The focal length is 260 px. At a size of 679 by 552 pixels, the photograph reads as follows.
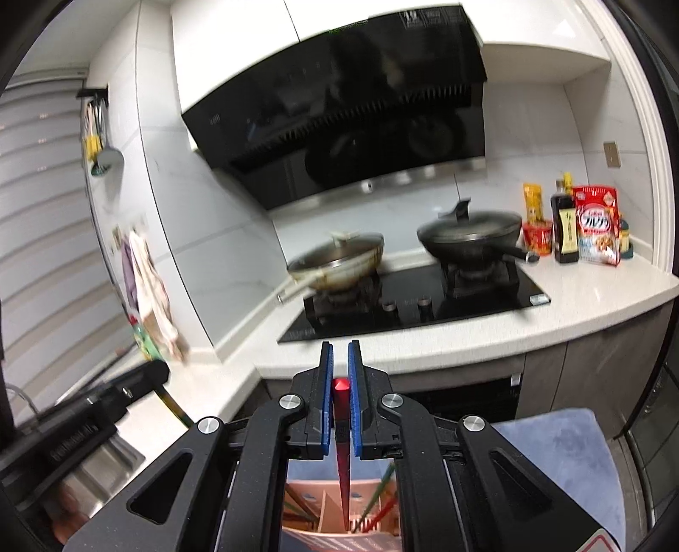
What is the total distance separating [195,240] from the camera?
0.703 m

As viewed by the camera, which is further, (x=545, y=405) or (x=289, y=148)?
(x=289, y=148)

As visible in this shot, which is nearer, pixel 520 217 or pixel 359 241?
pixel 520 217

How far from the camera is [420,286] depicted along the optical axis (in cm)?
82.6

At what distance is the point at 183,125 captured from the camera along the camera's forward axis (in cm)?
65.4

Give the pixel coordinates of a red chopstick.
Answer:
(342, 442)

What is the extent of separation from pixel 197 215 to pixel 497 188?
1.082 meters

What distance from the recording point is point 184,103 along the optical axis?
0.599 m

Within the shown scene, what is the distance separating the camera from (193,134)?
2.165 feet

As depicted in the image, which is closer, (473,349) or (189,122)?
(473,349)

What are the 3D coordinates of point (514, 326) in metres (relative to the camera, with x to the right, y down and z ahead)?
(0.383, 0.091, 0.486)

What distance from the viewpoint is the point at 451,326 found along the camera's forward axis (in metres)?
0.578

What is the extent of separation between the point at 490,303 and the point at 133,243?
3.406 feet

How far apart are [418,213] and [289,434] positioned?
1.021 meters

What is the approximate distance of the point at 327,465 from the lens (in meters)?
0.385

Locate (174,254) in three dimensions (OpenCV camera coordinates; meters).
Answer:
(-0.464, -0.087, 0.622)

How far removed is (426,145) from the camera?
2.496ft

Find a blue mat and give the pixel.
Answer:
(560, 459)

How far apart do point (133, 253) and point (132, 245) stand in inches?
1.00
